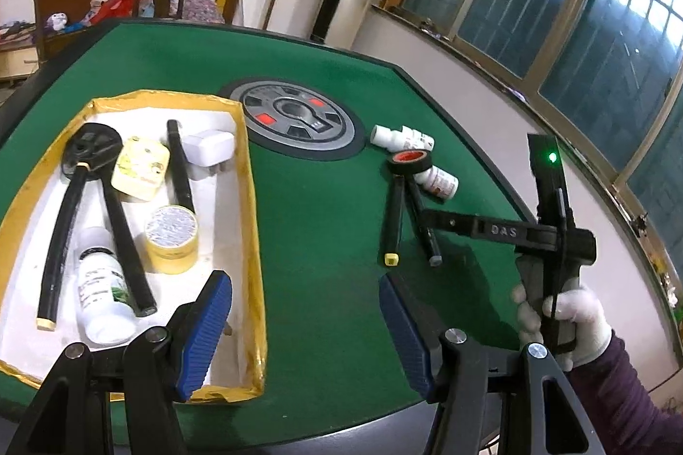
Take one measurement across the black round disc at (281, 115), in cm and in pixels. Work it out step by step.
Physical span: about 22.7 cm
Edge pixels: (219, 95), (365, 142)
Span in pixels = sqrt((365 - 219)^2 + (142 - 95)^2) = 153 px
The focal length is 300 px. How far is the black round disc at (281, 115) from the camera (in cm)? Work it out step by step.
Distance = focal length * physical span / span in pixels = 300 * 22.7 / 153 = 44.5 cm
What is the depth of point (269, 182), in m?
0.309
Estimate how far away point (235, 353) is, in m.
0.170
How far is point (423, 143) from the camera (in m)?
0.439
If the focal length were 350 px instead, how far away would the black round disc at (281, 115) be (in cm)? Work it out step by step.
Distance = focal length * physical span / span in pixels = 350 * 22.7 / 153 = 51.9 cm
